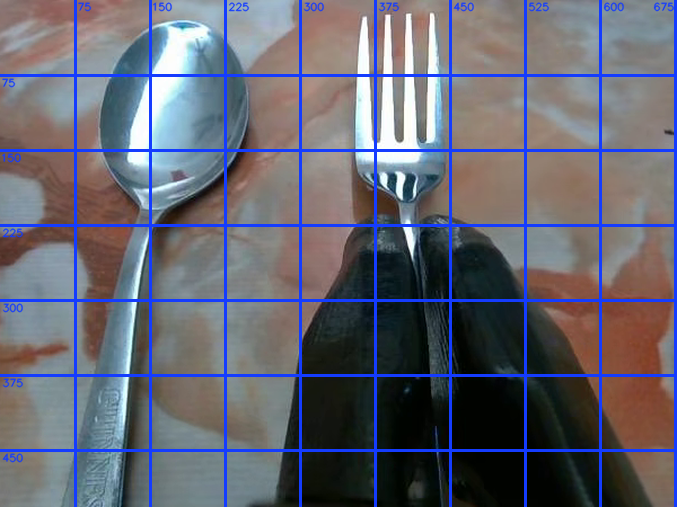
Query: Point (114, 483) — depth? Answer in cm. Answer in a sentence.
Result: The camera sees point (114, 483) at a depth of 8.5 cm.
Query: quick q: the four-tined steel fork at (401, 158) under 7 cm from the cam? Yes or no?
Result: No
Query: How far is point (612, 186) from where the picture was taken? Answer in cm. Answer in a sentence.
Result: The image puts point (612, 186) at a depth of 12.6 cm.
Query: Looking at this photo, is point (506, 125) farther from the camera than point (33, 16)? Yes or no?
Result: No
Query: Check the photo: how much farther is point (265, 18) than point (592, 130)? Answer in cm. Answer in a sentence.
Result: Relative to the camera, point (265, 18) is deeper than point (592, 130) by 3.2 cm.
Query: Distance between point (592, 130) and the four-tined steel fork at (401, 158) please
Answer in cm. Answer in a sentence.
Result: The direct distance between point (592, 130) and the four-tined steel fork at (401, 158) works out to 6.1 cm.
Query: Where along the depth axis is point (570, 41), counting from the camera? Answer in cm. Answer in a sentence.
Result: The z-distance from the camera to point (570, 41) is 16.3 cm.
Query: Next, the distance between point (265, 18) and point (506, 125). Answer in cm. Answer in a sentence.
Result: Measured in 3D, the distance from point (265, 18) to point (506, 125) is 9.8 cm.
